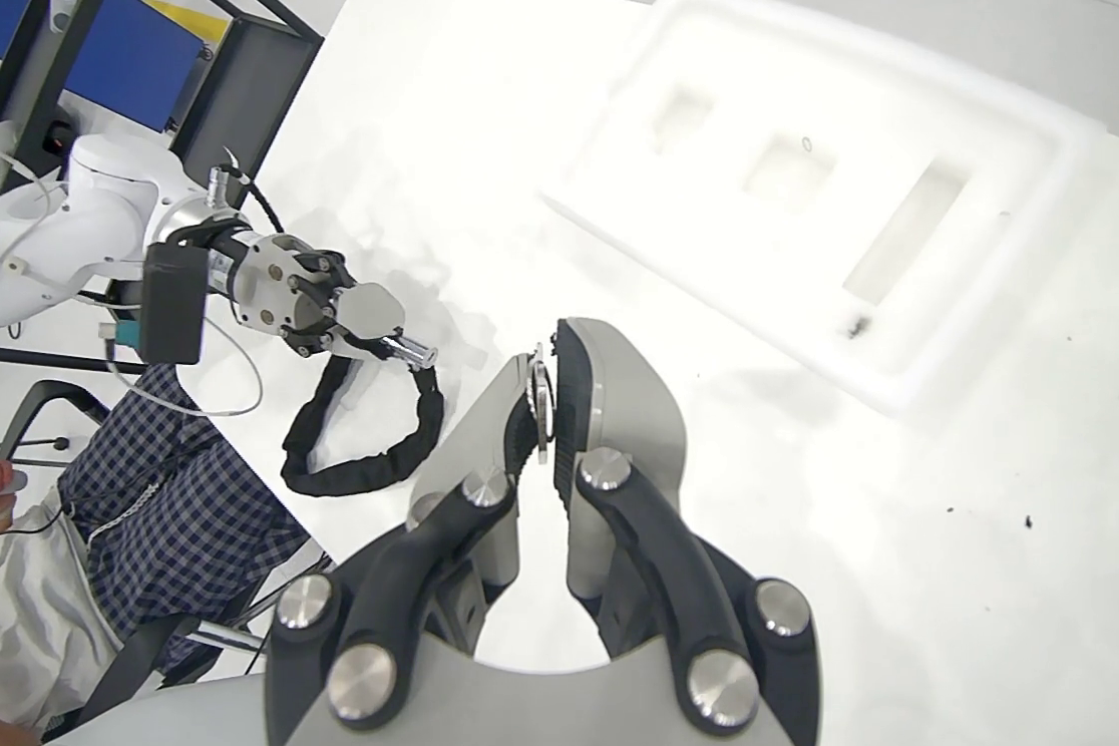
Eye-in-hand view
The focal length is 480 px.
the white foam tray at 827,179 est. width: 8in
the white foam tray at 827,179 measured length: 12in
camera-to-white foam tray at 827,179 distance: 12in
